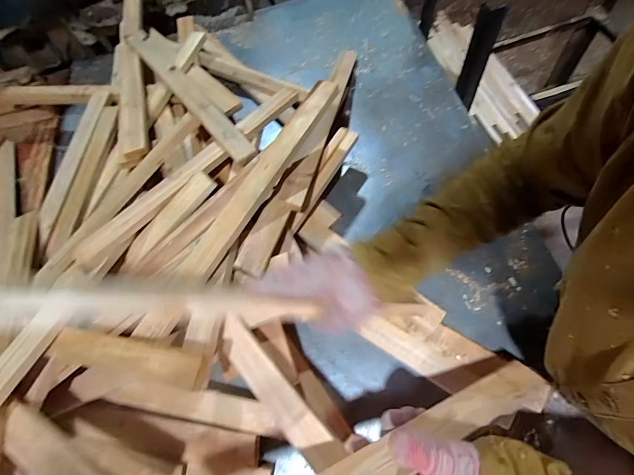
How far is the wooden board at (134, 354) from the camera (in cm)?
39.0
